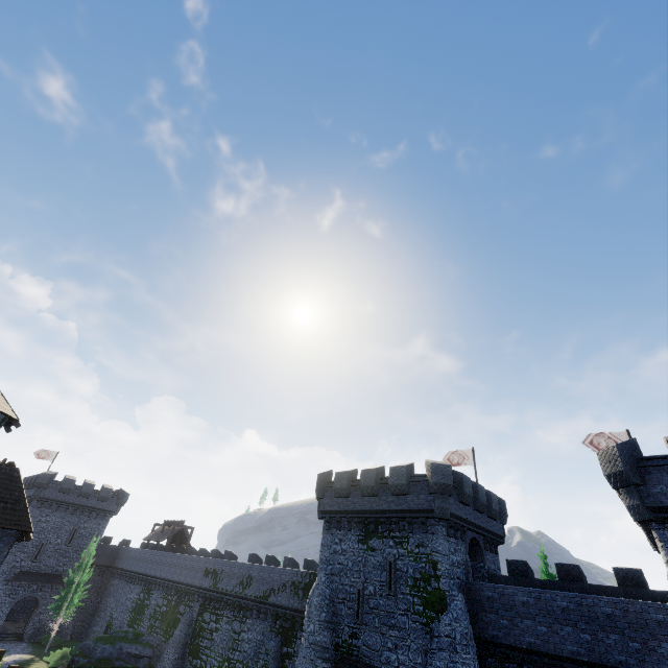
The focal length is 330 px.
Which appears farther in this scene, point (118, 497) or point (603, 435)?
point (118, 497)

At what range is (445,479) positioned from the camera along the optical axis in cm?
2131

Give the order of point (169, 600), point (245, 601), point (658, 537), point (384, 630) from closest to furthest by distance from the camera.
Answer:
point (658, 537), point (384, 630), point (245, 601), point (169, 600)

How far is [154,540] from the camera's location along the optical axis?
45.3 metres

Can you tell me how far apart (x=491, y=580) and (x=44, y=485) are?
5360cm

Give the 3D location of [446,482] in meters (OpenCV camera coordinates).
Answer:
(7.12, 9.44, 21.20)

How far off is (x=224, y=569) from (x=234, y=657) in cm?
702

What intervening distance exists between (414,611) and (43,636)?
4585 cm

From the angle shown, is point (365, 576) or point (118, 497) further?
point (118, 497)

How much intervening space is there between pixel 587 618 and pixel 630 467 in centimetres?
802

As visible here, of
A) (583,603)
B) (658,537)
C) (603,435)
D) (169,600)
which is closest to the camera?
(658,537)

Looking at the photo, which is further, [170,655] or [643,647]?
[170,655]

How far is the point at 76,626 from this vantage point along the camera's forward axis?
45.1m

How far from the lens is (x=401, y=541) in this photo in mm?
21547

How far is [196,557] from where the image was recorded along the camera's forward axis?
3778cm

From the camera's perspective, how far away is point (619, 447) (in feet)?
53.2

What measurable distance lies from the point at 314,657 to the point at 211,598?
1854cm

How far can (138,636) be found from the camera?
33719 mm

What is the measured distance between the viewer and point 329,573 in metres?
23.6

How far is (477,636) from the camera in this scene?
1884 cm

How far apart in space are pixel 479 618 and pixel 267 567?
1913cm

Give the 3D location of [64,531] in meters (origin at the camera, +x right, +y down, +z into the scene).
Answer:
(-36.28, 26.59, 44.91)

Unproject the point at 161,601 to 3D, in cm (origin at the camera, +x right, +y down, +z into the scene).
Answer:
(-1998, 3096, 3862)
